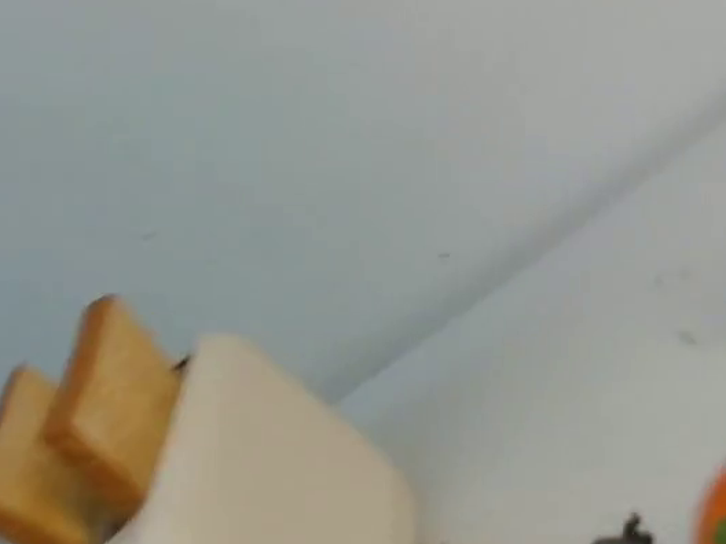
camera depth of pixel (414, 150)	84.8 centimetres
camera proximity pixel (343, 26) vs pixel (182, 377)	pixel (182, 377)
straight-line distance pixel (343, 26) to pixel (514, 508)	33.9 centimetres
